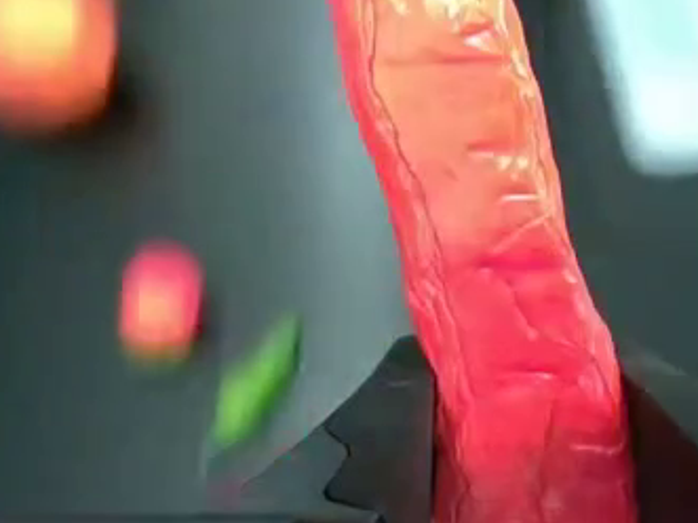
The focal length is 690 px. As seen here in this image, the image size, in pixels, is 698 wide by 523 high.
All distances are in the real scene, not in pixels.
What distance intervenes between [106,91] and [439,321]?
0.358 m

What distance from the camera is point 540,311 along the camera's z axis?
3.41 inches

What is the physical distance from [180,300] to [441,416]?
24.3 centimetres

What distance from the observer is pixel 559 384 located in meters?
0.086

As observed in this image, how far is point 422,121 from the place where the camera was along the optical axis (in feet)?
0.298

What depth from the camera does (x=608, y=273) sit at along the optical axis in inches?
11.98

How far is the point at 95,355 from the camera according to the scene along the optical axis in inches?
13.35

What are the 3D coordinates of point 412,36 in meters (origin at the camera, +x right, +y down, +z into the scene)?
(0.009, -0.030, 0.091)

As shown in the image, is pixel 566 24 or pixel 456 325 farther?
pixel 566 24

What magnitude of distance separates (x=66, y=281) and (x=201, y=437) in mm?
109

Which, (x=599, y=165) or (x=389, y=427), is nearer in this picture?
(x=389, y=427)

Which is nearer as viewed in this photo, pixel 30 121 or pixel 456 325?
pixel 456 325

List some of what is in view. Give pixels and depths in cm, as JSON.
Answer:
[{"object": "chili", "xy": [435, 76], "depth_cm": 9.0}]

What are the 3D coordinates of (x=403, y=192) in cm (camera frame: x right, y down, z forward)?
(0.8, -0.9, 9.2)

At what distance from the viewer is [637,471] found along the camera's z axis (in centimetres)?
8.5

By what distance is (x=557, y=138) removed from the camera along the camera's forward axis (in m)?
0.340

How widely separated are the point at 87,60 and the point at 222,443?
0.208m

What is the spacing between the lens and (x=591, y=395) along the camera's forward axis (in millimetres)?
85
